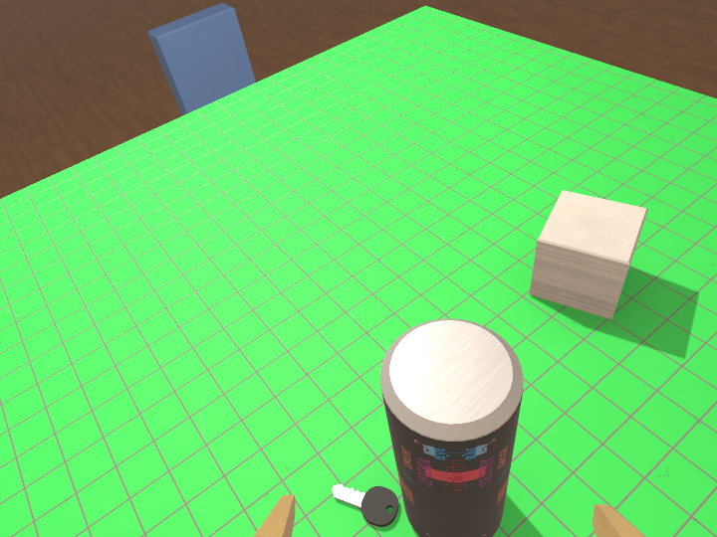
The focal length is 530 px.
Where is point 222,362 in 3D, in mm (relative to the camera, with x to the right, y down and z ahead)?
(-97, 67, 381)

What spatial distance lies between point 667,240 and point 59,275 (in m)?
0.50

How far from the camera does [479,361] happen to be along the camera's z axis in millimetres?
198

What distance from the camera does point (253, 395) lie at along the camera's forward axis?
359mm

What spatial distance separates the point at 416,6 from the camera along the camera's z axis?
2487 millimetres

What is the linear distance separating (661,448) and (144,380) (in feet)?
1.09

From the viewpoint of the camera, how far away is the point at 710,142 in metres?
0.48

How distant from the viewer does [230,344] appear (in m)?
0.39

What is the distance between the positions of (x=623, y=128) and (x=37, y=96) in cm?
257.3

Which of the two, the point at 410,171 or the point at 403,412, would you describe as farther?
the point at 410,171

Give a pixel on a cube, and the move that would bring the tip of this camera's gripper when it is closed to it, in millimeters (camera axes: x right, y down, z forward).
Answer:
[586, 253], offset (125, -59, 223)

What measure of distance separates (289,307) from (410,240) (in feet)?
0.38

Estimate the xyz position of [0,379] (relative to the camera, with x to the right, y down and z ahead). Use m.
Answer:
(-0.267, 0.083, 0.399)

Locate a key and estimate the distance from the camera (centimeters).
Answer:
[370, 503], 29.6 centimeters

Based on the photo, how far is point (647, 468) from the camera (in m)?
0.29

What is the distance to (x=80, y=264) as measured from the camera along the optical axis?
479 mm

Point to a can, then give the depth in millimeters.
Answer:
[452, 425], 183 millimeters

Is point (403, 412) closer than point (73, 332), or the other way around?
point (403, 412)

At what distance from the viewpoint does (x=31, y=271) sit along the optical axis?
1.577 feet

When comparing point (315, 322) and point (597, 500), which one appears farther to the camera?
point (315, 322)
